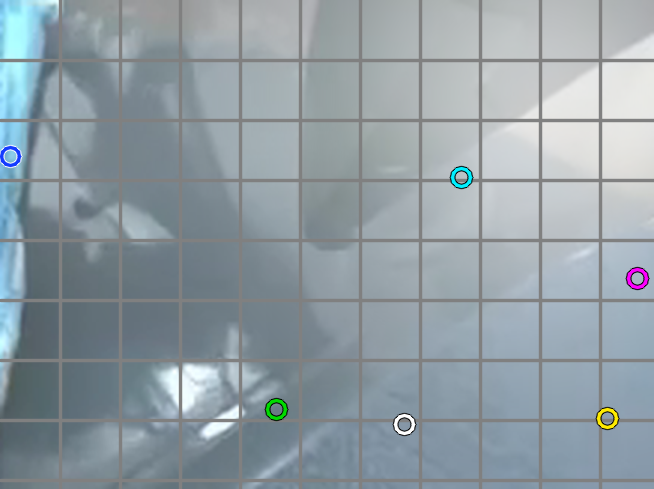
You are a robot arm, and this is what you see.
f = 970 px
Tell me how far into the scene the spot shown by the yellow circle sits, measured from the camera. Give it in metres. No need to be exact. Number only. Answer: 0.26
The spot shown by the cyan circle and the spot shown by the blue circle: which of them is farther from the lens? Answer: spot shown by the cyan circle
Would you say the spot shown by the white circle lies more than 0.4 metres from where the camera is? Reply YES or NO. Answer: NO
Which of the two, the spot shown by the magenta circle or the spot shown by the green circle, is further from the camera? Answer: spot shown by the magenta circle
